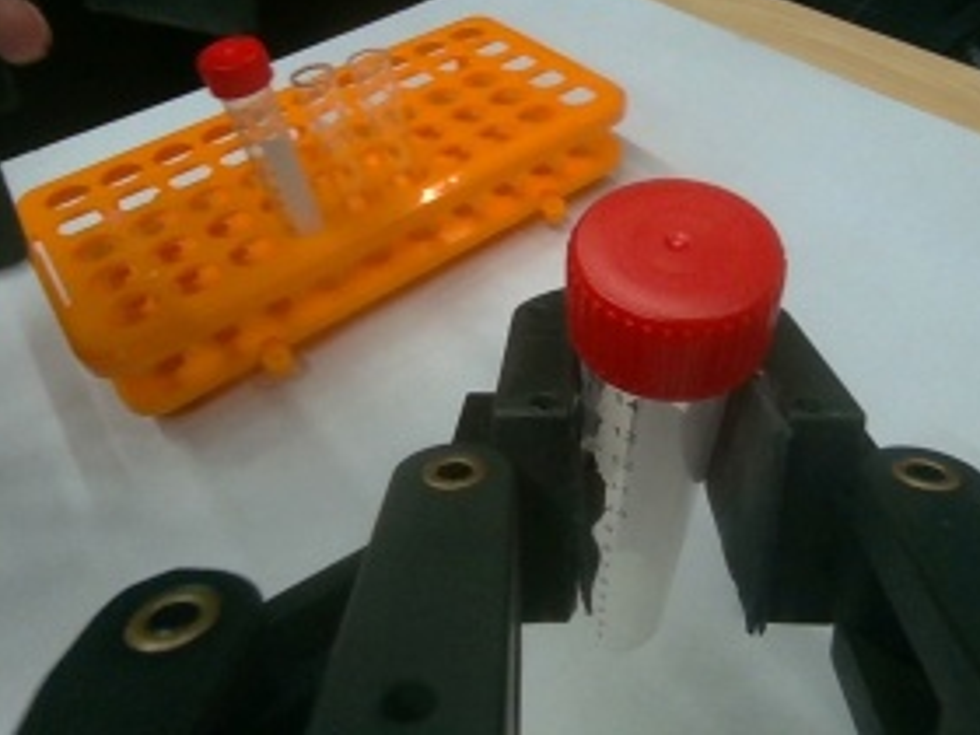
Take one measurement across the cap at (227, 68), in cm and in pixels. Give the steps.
Real span ~ 2.0 cm
Edges: (205, 76), (268, 55)
Span in pixels = sqrt((268 - 205)**2 + (76 - 55)**2) = 66 px
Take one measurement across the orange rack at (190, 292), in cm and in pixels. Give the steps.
Real span ~ 23.6 cm
Edges: (61, 318), (622, 100)
Span in pixels = sqrt((622 - 61)**2 + (318 - 100)**2) = 602 px
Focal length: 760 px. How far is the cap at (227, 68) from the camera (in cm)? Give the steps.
Distance = focal length * real span / span in pixels = 760 * 2.0 / 66 = 23.0 cm
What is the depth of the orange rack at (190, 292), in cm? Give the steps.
Distance = focal length * real span / span in pixels = 760 * 23.6 / 602 = 29.8 cm
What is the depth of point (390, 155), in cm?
32.0
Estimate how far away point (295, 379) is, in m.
0.30
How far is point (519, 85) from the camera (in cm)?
35.6
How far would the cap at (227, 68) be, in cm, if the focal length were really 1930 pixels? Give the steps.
Distance = focal length * real span / span in pixels = 1930 * 2.0 / 66 = 58.5 cm
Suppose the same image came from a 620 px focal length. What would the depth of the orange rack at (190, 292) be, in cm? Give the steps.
Distance = focal length * real span / span in pixels = 620 * 23.6 / 602 = 24.3 cm
